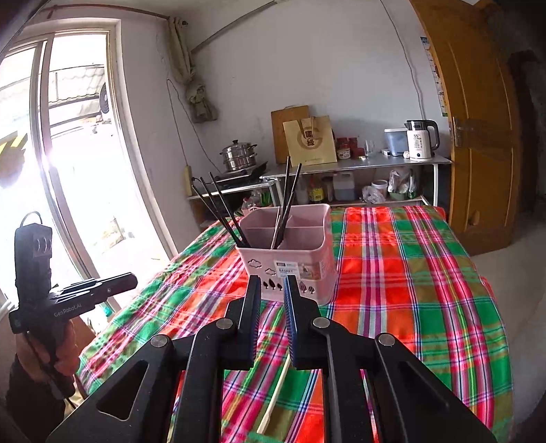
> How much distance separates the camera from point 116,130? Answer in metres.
1.110 m
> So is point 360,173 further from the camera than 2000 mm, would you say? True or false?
false
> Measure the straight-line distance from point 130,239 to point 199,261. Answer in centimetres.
357.4 cm
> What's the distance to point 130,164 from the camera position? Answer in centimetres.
119.7 cm
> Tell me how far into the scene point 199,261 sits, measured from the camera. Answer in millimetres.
552 mm
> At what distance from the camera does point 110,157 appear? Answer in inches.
91.1 in
